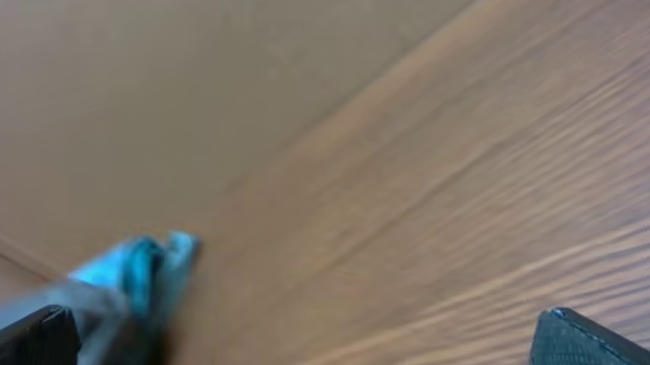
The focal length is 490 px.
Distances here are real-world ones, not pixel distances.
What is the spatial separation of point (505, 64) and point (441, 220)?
0.170 m

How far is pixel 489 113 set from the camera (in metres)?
0.420

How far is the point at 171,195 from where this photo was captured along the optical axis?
2.704 feet

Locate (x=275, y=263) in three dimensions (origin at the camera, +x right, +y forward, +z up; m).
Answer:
(-0.054, 0.533, -0.086)

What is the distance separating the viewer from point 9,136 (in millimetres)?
775

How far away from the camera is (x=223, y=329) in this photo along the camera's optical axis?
20.75 inches

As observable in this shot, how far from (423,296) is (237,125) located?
45.1 cm

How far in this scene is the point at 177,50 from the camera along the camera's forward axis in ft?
2.134

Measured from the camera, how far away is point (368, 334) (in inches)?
14.37

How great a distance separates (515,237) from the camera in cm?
32.2

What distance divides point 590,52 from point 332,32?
1.060 feet

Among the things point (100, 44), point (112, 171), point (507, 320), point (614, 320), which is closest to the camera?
point (614, 320)

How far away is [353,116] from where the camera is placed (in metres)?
0.620

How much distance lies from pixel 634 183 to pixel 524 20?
0.803ft

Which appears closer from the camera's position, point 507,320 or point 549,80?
point 507,320

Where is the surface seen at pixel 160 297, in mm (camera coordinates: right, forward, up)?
(-221, 657, -154)

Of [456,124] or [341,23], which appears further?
[341,23]

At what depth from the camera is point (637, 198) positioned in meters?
0.277

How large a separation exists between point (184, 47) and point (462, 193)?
440mm

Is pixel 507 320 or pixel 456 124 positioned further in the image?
pixel 456 124

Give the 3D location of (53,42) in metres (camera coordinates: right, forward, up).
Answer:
(-0.382, 0.658, 0.196)

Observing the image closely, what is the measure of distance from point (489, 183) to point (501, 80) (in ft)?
0.390

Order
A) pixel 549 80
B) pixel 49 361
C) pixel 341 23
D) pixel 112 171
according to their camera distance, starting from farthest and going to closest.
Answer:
pixel 112 171 > pixel 341 23 > pixel 549 80 > pixel 49 361
